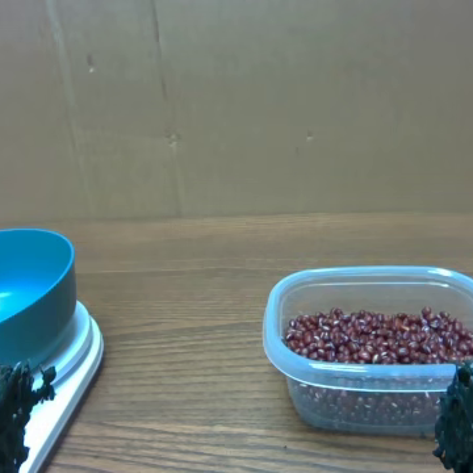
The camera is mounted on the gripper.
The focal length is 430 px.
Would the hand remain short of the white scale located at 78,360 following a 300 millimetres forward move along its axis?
nope
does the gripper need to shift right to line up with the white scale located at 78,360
nope
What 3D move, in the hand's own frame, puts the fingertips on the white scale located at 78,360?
left by 130 millimetres / down by 157 millimetres / forward by 189 millimetres
